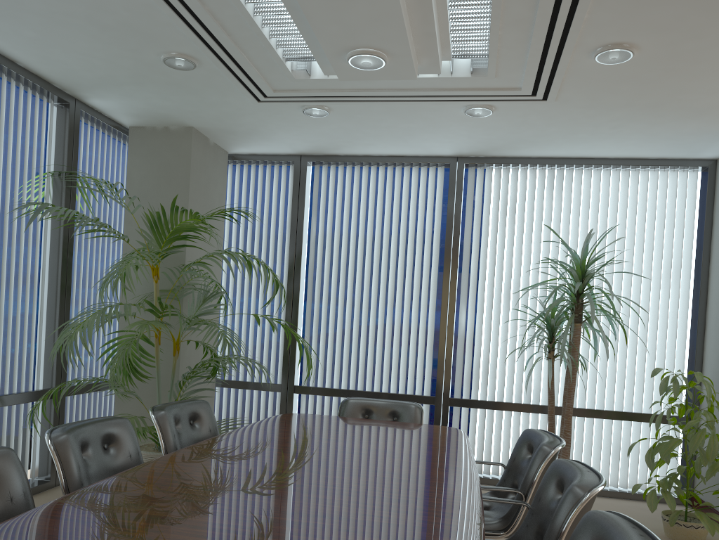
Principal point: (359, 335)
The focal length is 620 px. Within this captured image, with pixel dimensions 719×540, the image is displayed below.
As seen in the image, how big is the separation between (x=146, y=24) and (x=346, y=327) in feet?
10.8

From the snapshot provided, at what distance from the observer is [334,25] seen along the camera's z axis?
9.85ft

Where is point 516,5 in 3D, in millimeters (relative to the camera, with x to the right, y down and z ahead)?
(778, -1633, 3069)

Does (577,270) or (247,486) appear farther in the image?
(577,270)

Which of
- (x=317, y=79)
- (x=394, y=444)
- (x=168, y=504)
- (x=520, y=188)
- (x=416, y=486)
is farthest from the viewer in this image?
(x=520, y=188)

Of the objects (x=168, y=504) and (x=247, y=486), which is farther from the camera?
(x=247, y=486)

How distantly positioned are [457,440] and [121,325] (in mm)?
3287

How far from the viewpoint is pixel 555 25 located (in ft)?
10.5

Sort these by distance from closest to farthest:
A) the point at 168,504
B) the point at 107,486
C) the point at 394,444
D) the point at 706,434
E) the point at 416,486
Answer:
the point at 168,504 < the point at 107,486 < the point at 416,486 < the point at 394,444 < the point at 706,434

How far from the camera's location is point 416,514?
223cm

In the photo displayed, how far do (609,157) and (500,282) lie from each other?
1441 millimetres

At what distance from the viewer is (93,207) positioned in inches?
212

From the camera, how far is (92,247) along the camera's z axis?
5.39 m

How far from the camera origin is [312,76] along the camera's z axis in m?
4.12

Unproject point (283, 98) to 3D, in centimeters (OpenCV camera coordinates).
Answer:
(-56, -173, 451)

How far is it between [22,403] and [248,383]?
2180 mm

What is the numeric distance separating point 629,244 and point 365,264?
2.44 metres

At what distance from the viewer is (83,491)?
7.46 feet

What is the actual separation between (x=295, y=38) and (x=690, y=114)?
9.21 ft

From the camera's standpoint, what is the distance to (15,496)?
241 cm

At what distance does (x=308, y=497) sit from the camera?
236cm

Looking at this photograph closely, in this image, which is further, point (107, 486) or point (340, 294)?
point (340, 294)

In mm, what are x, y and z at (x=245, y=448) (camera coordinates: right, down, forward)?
(-586, 576, 3183)
